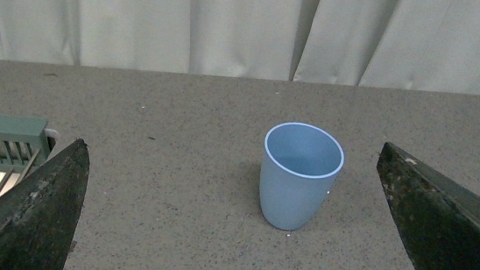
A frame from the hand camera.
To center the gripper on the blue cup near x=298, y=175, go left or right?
Hmm, right.
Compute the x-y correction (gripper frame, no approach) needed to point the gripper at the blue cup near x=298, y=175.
It's 8.1 centimeters to the right and 16.4 centimeters down.
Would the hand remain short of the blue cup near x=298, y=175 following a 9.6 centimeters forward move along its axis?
yes
